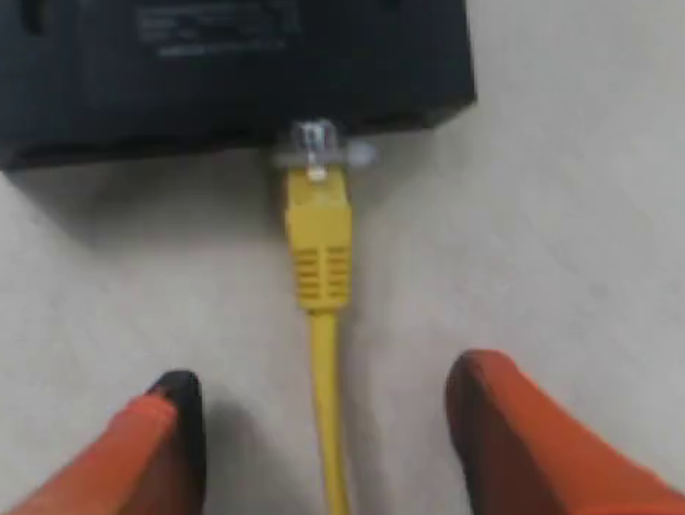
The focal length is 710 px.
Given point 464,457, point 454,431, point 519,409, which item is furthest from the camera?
point 454,431

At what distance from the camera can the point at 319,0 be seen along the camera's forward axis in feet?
0.380

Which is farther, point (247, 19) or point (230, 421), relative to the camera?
point (230, 421)

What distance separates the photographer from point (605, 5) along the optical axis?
152 mm

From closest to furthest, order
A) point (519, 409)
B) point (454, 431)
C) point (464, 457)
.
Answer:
point (519, 409), point (464, 457), point (454, 431)

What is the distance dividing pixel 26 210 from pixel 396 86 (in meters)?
0.071

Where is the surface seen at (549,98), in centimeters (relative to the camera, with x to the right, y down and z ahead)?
(4.3, -3.3, 14.9)

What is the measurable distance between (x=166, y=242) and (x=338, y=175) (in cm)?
3.6

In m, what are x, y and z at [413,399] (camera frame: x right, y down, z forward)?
(0.014, 0.028, 0.142)

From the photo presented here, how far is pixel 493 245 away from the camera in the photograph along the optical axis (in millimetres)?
146

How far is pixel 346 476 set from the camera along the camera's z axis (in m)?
0.140

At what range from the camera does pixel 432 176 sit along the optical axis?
144 millimetres

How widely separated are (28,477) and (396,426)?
6.8 cm

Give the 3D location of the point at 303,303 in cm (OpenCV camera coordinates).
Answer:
(-0.7, 0.8, 12.6)

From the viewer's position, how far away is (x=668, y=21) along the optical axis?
15.4 centimetres

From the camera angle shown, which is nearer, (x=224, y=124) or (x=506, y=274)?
(x=224, y=124)

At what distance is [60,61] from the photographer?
110mm

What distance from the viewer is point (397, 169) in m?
0.143

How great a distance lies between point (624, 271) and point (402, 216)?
48 mm

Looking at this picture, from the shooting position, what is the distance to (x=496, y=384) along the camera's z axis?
105 millimetres

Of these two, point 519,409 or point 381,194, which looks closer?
point 519,409
